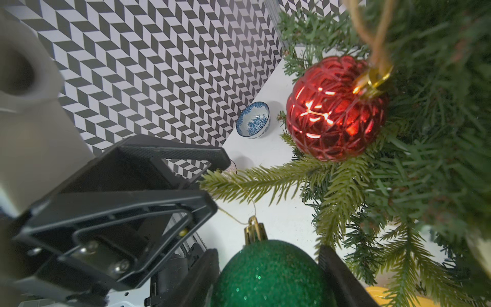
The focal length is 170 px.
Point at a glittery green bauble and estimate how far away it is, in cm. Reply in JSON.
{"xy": [271, 275], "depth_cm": 6.8}
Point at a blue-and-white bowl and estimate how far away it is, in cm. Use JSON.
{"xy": [253, 122], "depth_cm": 62.8}
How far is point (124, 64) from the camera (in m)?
0.438
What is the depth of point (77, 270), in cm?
9.6
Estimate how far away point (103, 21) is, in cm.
38.5
